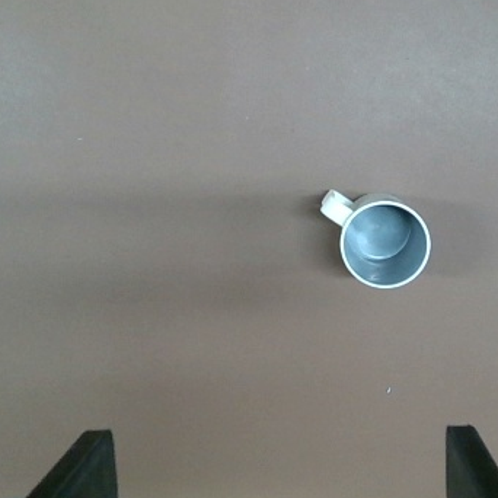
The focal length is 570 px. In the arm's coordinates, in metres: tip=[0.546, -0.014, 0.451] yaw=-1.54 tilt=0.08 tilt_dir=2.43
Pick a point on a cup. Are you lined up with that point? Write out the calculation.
Cup: at (385, 242)
Going straight down, the gripper lands at: (326, 215)
Error right in the image ≈ 0.062 m
Error up in the image ≈ -0.028 m
Image right, in the arm's axes = (cos(yaw), sin(yaw)) = (cos(-1.54), sin(-1.54)) = (0.031, -1.000)
Image up, in the arm's axes = (-sin(yaw), cos(yaw)) = (1.000, 0.031)
Move = error right * image right + error up * image up = 0.062 * (0.031, -1.000) + (-0.028) * (1.000, 0.031) = (-0.026, -0.063) m
Target = tip + move = (0.546, -0.014) + (-0.026, -0.063) = (0.520, -0.077) m
Length of the move = sqrt((-0.026)^2 + (-0.063)^2) = 0.068 m
Lined up (within 0.02 m)? 0.068 >= 0.02, so no
